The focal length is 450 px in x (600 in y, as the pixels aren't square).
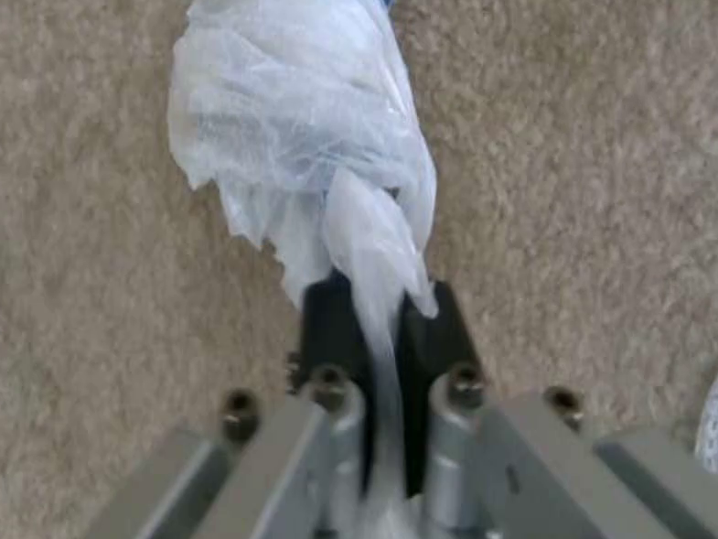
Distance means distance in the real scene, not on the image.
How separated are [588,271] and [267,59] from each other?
0.337 feet

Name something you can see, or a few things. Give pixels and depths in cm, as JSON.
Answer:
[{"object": "carpet", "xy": [110, 221], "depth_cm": 14.6}]

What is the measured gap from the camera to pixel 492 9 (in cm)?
13.5

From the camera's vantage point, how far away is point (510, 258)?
138mm

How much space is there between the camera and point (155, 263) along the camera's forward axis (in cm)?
14.6

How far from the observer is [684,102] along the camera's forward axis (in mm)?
132

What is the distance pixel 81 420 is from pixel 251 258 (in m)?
0.08

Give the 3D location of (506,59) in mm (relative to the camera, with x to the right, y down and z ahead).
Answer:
(43, -47, 135)

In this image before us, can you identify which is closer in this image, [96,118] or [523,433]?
[523,433]

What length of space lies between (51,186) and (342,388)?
0.12 metres

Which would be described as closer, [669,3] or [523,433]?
[523,433]

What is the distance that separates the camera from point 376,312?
0.11m

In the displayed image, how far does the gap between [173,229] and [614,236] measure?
5.39 inches

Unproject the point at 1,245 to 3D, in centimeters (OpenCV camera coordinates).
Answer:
(-12.7, -0.6, 14.9)

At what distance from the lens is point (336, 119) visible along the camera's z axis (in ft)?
0.38

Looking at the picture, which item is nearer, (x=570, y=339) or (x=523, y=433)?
(x=523, y=433)

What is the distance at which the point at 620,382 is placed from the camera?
13.7 centimetres

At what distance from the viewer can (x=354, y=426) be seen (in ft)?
0.28
